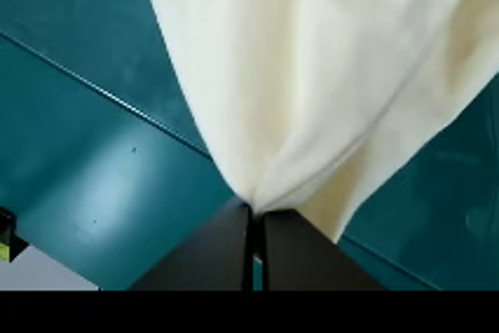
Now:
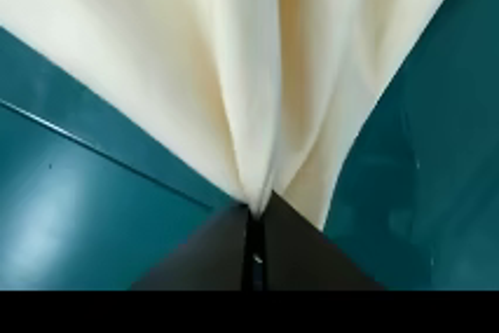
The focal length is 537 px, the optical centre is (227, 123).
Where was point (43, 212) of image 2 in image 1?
[118, 189]
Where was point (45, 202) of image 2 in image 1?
[121, 180]
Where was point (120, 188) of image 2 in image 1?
[195, 173]
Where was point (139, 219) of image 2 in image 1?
[211, 205]
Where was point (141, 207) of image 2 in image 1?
[215, 194]
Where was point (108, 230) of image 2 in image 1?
[180, 214]
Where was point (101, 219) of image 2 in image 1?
[174, 202]
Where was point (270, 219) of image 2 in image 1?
on the gripper
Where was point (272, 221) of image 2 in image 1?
on the gripper
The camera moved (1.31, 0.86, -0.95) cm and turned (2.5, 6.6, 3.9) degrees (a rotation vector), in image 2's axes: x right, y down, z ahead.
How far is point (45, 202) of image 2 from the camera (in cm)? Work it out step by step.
In image 1: (121, 180)
Lens distortion: small
Corrected for the turn = (121, 180) rotated by (-2.5, -6.6, -3.9) degrees = (59, 215)
Shift in x = 59 - 45 = 14 px
Pixels from centre = 59 - 227 = -168 px
Depth = (focal length · move right - pixels from centre · move ahead) / shift = (537 · 1.31 - (-168) · (-0.95)) / 14 = (703.47 - 159.6) / 14 = 543.87 / 14 = 38.8 cm
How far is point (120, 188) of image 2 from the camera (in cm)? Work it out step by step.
In image 1: (195, 173)
Lens distortion: small
Corrected for the turn = (195, 173) rotated by (-2.5, -6.6, -3.9) degrees = (136, 202)
Shift in x = 136 - 120 = 16 px
Pixels from centre = 136 - 227 = -91 px
Depth = (focal length · move right - pixels from centre · move ahead) / shift = (537 · 1.31 - (-91) · (-0.95)) / 16 = (703.47 - 86.45) / 16 = 617.02 / 16 = 38.6 cm
